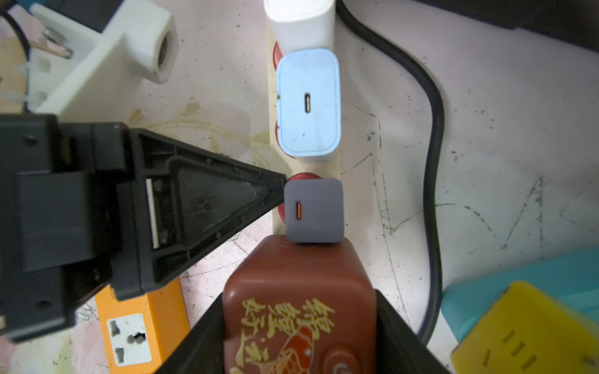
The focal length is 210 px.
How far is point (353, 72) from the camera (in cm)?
15.8
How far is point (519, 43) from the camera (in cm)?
13.9
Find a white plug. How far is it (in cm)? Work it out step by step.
Pixel: (299, 22)
Opposite edges: (271, 27), (334, 27)
Apparent size = 334 − 271 = 63 px
True size ≈ 2.6 cm
Depth = focal length × true size ÷ apparent size = 210 × 2.6 ÷ 63 = 8.7 cm
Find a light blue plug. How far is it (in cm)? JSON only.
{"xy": [308, 103], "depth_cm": 9.2}
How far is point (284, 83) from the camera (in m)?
0.094
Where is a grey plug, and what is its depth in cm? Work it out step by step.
Pixel: (314, 210)
Opposite edges: (284, 211), (343, 209)
Apparent size = √((343 − 284)² + (211 − 209)²) = 59 px
True size ≈ 2.8 cm
Depth = focal length × true size ÷ apparent size = 210 × 2.8 ÷ 59 = 10.0 cm
